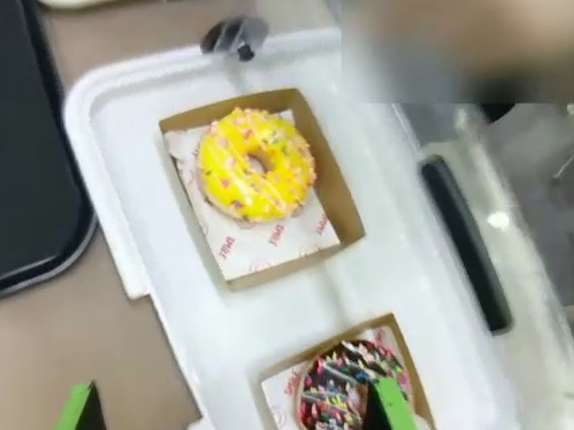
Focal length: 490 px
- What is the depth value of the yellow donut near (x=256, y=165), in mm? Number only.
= 311
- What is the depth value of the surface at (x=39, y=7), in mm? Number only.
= 327
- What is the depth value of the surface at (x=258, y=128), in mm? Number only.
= 314
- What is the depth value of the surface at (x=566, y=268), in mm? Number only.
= 1443
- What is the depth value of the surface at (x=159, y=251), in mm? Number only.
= 310
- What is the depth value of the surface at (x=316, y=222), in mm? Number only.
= 345
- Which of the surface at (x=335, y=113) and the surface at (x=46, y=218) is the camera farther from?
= surface at (x=335, y=113)
